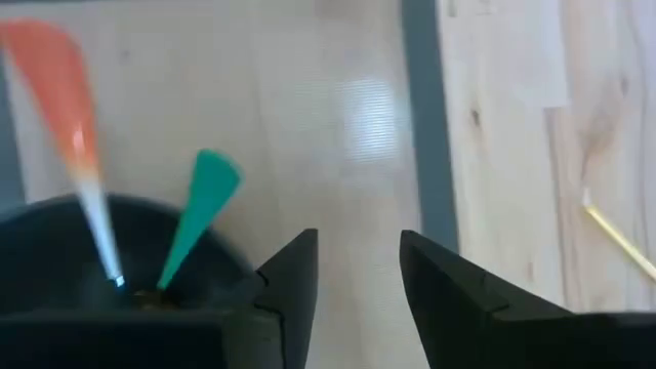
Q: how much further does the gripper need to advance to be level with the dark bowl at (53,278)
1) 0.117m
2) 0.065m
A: 2
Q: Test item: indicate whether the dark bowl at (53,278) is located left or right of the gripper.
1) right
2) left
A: 2
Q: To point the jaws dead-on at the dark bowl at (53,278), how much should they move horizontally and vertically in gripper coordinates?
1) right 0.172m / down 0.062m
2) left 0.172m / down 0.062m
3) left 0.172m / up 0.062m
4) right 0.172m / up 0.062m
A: 2
